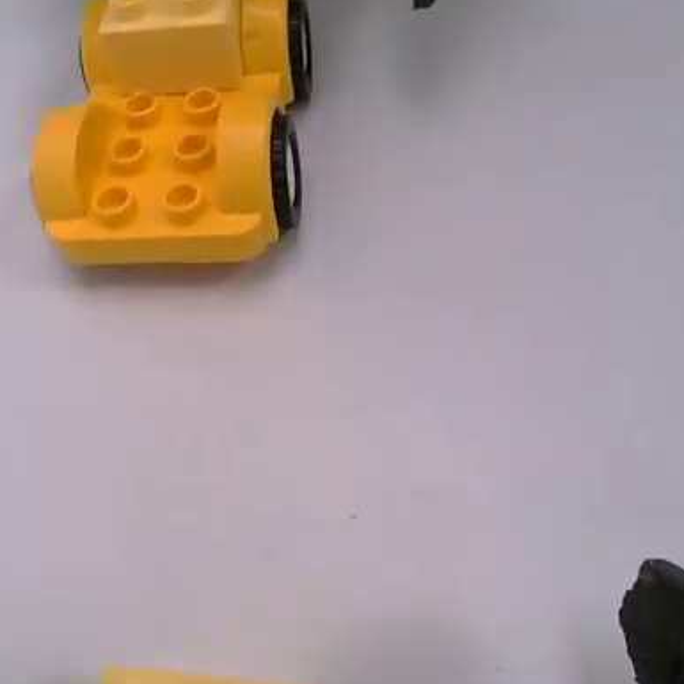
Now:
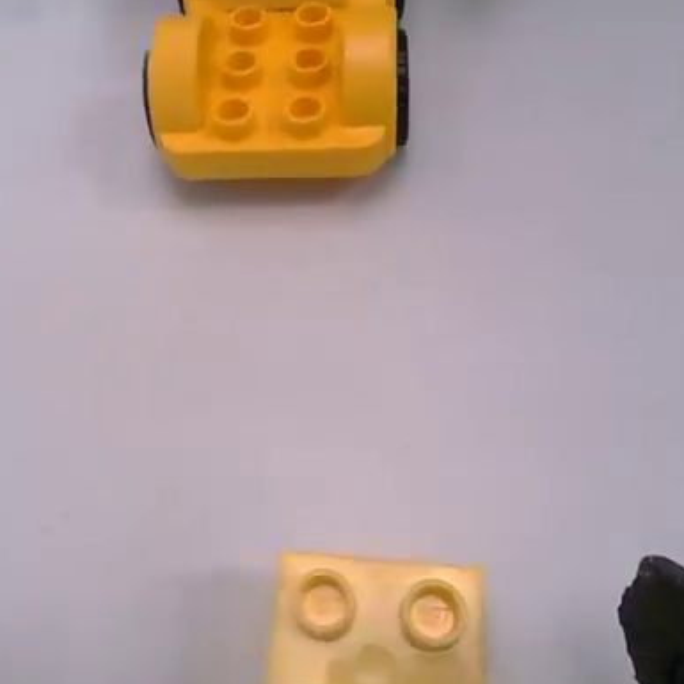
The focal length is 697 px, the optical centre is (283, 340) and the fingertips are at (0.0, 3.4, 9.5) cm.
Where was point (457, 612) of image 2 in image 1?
out of view
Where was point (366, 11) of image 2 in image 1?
[253, 97]
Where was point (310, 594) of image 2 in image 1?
out of view
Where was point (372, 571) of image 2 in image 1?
out of view
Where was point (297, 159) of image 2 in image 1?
[176, 245]
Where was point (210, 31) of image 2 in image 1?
[101, 118]
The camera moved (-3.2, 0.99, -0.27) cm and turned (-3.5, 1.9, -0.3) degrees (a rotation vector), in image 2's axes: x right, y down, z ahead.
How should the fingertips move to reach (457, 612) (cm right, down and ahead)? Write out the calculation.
Same point in image 1: out of view, so can't triangulate
Estimated depth ≈ 10.4 cm
Right of the camera = (x - centre x) · depth / focal length = (457 - 283) · 10.4 / 697 = 2.6 cm
Down from the camera = (y - centre y) · depth / focal length = (612 - 340) · 10.4 / 697 = 4.1 cm
From the fingertips = (right, down, depth) - fingertips = (2.6, 4.1, 10.4) - (0.0, 3.4, 9.5) = (2.6, 0.7, 0.9) cm
Is that point where the fingertips would close? maybe
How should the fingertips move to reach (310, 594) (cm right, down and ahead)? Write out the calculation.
Same point in image 1: out of view, so can't triangulate
Estimated depth ≈ 10.9 cm
Right of the camera = (x - centre x) · depth / focal length = (310 - 283) · 10.9 / 697 = 0.4 cm
Down from the camera = (y - centre y) · depth / focal length = (594 - 340) · 10.9 / 697 = 4.0 cm
From the fingertips = (right, down, depth) - fingertips = (0.4, 4.0, 10.9) - (0.0, 3.4, 9.5) = (0.4, 0.6, 1.4) cm
Is that point where the fingertips would close? maybe
